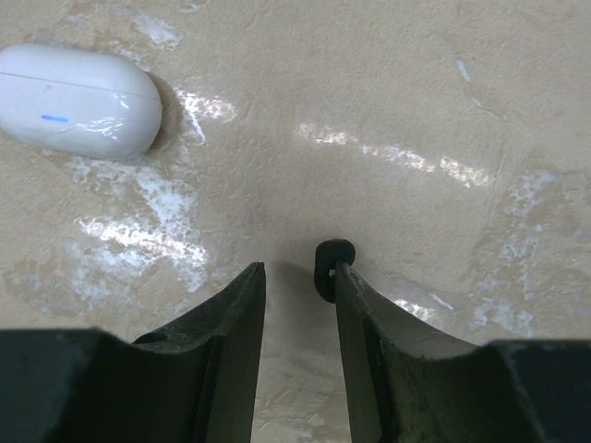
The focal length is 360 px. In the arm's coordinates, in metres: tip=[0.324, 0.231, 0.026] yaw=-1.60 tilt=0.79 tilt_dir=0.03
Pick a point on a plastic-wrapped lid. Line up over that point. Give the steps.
Plastic-wrapped lid: at (60, 65)
Spot straight below the gripper: (301, 264)
Gap right in the picture ≈ -0.086 m
Gap up in the picture ≈ 0.079 m
Picture right, in the arm's axes = (cos(yaw), sin(yaw)) = (cos(-1.60), sin(-1.60)) = (-0.029, -1.000)
Picture up, in the arm's axes = (-sin(yaw), cos(yaw)) = (1.000, -0.029)
Move = gap right * picture right + gap up * picture up = -0.086 * (-0.029, -1.000) + 0.079 * (1.000, -0.029) = (0.081, 0.084) m
Goal = tip + move = (0.324, 0.231) + (0.081, 0.084) = (0.405, 0.315) m
Length of the move = sqrt(0.081^2 + 0.084^2) = 0.117 m
Already lined up (within 0.02 m)? 0.117 >= 0.02, so no
